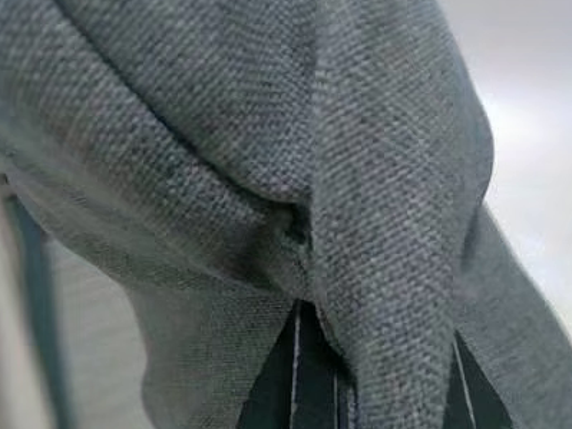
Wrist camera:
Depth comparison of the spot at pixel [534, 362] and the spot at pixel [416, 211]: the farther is the spot at pixel [534, 362].
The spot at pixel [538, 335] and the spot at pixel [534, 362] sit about 7 mm from each other.
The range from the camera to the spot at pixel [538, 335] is 126 mm.
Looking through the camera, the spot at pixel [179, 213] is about 74 mm away.
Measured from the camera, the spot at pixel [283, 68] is 70 mm away.
